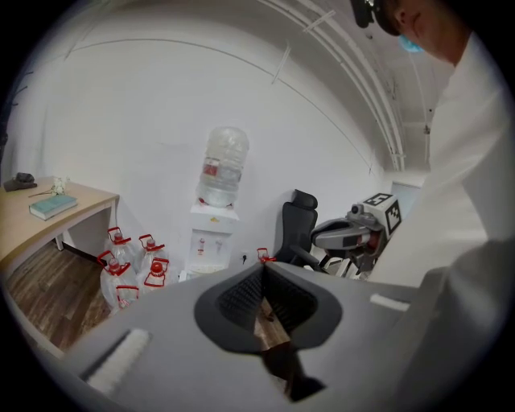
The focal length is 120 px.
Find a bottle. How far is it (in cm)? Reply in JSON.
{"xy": [228, 143], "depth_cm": 63.4}
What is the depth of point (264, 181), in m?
1.06
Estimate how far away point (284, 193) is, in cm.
116.6
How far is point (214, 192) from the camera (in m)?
0.70
